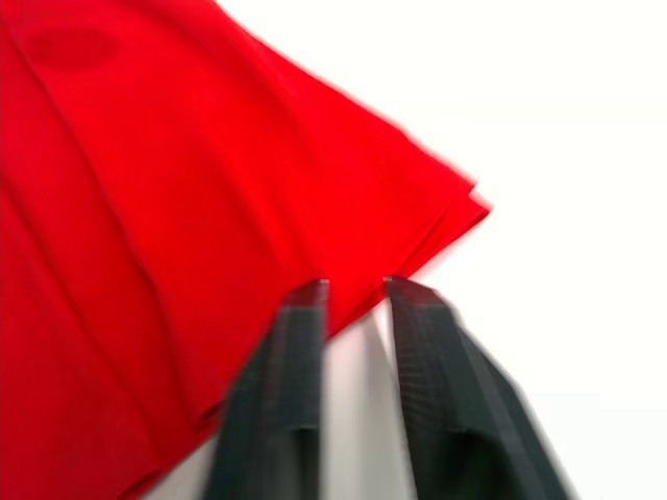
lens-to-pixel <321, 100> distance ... 154 millimetres
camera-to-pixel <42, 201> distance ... 127 millimetres
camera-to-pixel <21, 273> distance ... 115 millimetres
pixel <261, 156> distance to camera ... 139 millimetres
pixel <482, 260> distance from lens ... 117 millimetres
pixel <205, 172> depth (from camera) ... 134 millimetres
